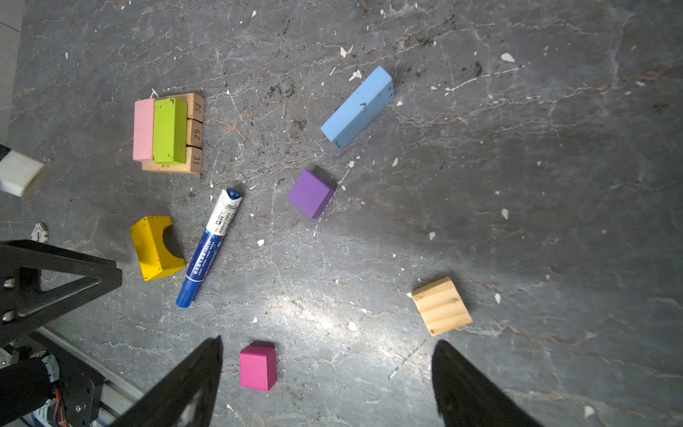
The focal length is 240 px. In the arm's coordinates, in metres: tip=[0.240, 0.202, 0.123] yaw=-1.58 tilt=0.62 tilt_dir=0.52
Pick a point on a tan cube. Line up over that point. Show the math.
Tan cube: at (441, 306)
Where the gripper would land: (370, 286)
Error right in the picture: about 0.053 m
Error up in the picture: about -0.007 m
Picture right, in the arm's axes = (cos(yaw), sin(yaw)) = (cos(-1.58), sin(-1.58)) = (-0.009, -1.000)
Picture up, in the arm's axes = (-sin(yaw), cos(yaw)) = (1.000, -0.009)
Move = error right * picture right + error up * picture up = 0.053 * (-0.009, -1.000) + (-0.007) * (1.000, -0.009) = (-0.007, -0.053) m
Goal = tip + move = (0.240, 0.202) + (-0.007, -0.053) = (0.233, 0.149) m
Distance to move = sqrt((-0.007)^2 + (-0.053)^2) = 0.053 m
Lined up before the move (within 0.02 m)? 0.053 >= 0.02, so no
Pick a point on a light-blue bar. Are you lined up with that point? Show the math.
Light-blue bar: at (358, 107)
Where the gripper would land: (370, 286)
Error right in the picture: about -0.002 m
Error up in the picture: about 0.130 m
Picture right, in the arm's axes = (cos(yaw), sin(yaw)) = (cos(-1.58), sin(-1.58)) = (-0.009, -1.000)
Picture up, in the arm's axes = (-sin(yaw), cos(yaw)) = (1.000, -0.009)
Move = error right * picture right + error up * picture up = -0.002 * (-0.009, -1.000) + 0.130 * (1.000, -0.009) = (0.130, 0.001) m
Goal = tip + move = (0.240, 0.202) + (0.130, 0.001) = (0.370, 0.203) m
Distance to move = sqrt(0.130^2 + 0.001^2) = 0.130 m
Lined up (within 0.02 m)? 0.130 >= 0.02, so no
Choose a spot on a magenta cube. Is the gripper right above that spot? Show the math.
Magenta cube: at (258, 365)
Where the gripper would land: (370, 286)
Error right in the picture: about -0.099 m
Error up in the picture: about -0.071 m
Picture right, in the arm's axes = (cos(yaw), sin(yaw)) = (cos(-1.58), sin(-1.58)) = (-0.009, -1.000)
Picture up, in the arm's axes = (-sin(yaw), cos(yaw)) = (1.000, -0.009)
Move = error right * picture right + error up * picture up = -0.099 * (-0.009, -1.000) + (-0.071) * (1.000, -0.009) = (-0.070, 0.100) m
Goal = tip + move = (0.240, 0.202) + (-0.070, 0.100) = (0.170, 0.302) m
Distance to move = sqrt((-0.070)^2 + 0.100^2) = 0.122 m
Lined up (within 0.02 m)? 0.122 >= 0.02, so no
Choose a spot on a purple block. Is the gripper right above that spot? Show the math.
Purple block: at (310, 193)
Where the gripper would land: (370, 286)
Error right in the picture: about -0.048 m
Error up in the picture: about 0.074 m
Picture right, in the arm's axes = (cos(yaw), sin(yaw)) = (cos(-1.58), sin(-1.58)) = (-0.009, -1.000)
Picture up, in the arm's axes = (-sin(yaw), cos(yaw)) = (1.000, -0.009)
Move = error right * picture right + error up * picture up = -0.048 * (-0.009, -1.000) + 0.074 * (1.000, -0.009) = (0.074, 0.047) m
Goal = tip + move = (0.240, 0.202) + (0.074, 0.047) = (0.314, 0.249) m
Distance to move = sqrt(0.074^2 + 0.047^2) = 0.088 m
Lined up (within 0.02 m)? 0.088 >= 0.02, so no
